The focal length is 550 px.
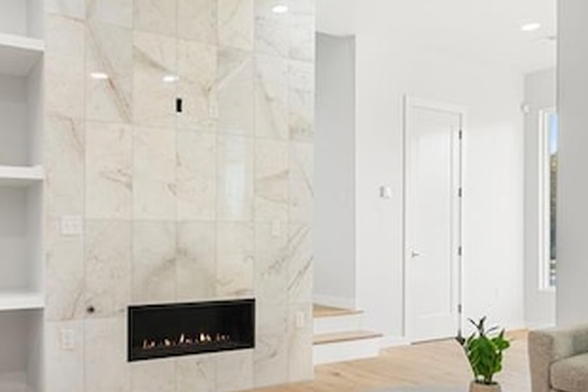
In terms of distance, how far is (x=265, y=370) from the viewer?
3978 mm

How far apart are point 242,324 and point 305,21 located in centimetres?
236

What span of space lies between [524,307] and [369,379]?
3.43 metres

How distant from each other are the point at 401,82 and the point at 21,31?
12.5ft

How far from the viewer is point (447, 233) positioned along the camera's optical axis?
630 centimetres

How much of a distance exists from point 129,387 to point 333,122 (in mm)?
3494

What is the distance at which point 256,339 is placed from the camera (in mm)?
3957

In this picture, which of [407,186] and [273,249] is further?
[407,186]

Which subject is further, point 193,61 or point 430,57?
point 430,57

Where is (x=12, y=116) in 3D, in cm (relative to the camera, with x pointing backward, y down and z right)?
(-363, -55, -196)

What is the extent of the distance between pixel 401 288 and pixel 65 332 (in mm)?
3646

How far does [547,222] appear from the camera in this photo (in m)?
7.02

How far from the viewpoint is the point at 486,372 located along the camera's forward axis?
1974mm

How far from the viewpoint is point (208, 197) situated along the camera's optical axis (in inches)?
150

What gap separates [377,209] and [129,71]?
3.06 m

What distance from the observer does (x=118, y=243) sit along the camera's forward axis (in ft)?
11.1

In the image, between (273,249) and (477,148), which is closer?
(273,249)

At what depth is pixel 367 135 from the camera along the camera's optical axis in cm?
574

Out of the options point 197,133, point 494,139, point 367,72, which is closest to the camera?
point 197,133

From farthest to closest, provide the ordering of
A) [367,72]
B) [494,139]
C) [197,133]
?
[494,139] > [367,72] > [197,133]

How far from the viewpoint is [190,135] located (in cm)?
374

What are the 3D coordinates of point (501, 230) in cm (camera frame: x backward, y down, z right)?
(-683, 42, 233)

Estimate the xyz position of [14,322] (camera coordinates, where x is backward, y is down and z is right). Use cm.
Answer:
(-352, 87, -193)
